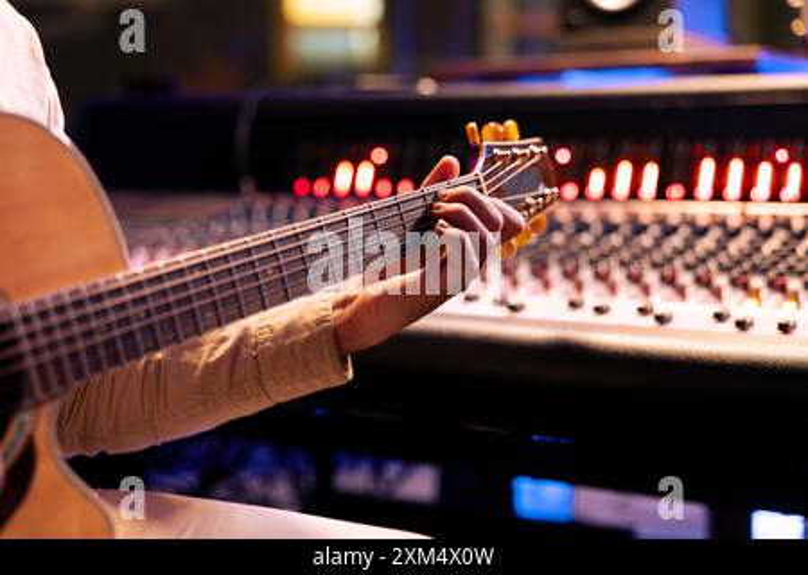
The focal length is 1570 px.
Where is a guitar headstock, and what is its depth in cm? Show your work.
Position in the image: (514, 175)
Endpoints: (492, 123), (541, 232)
Span in the image = √((541 - 492)² + (232 - 123)²) = 120 px
Physical span ≈ 11.5 cm
Distance = focal length × physical span / span in the image = 1570 × 11.5 / 120 = 150.5 cm
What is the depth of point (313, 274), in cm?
137.1
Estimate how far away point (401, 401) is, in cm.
161.0
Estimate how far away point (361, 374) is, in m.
1.627
